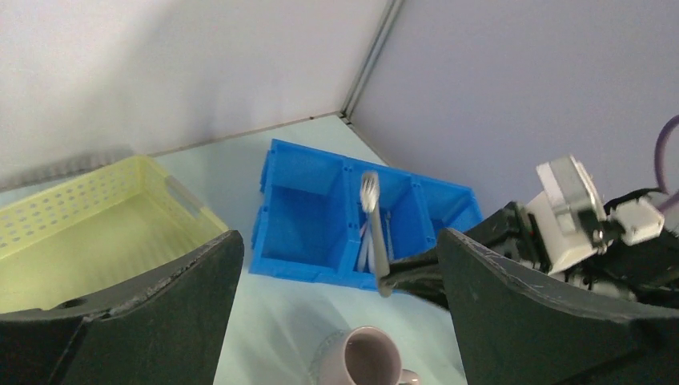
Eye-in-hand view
Which sits in front relative to the camera, the point at column 125, row 198 or the point at column 52, row 67?
It's the point at column 52, row 67.
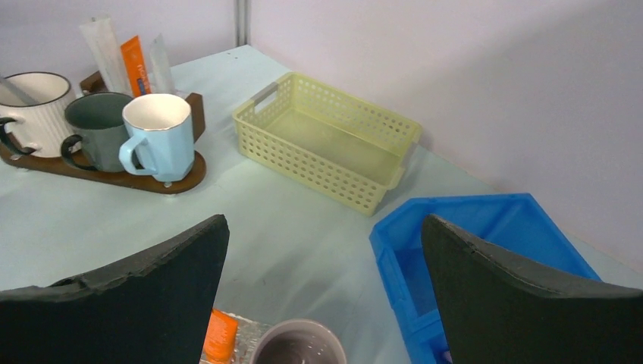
Which sits in front relative to the camera, the point at column 323, row 224 or the point at column 193, row 254?
It's the point at column 193, row 254.
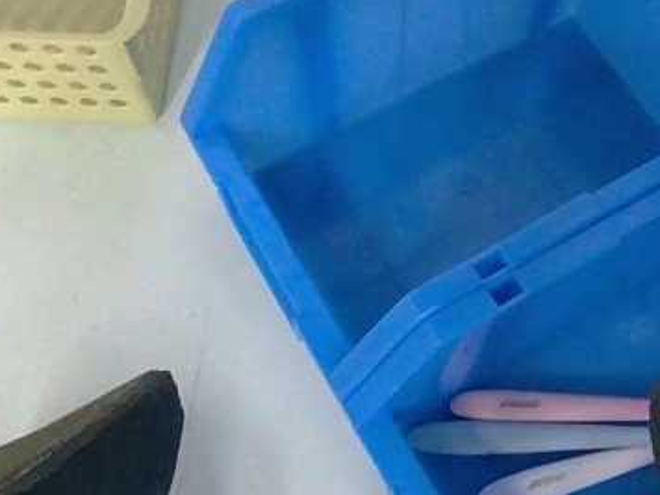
Which sits in front relative to the camera, the point at column 349, row 468 or the point at column 533, row 71?
It's the point at column 349, row 468.
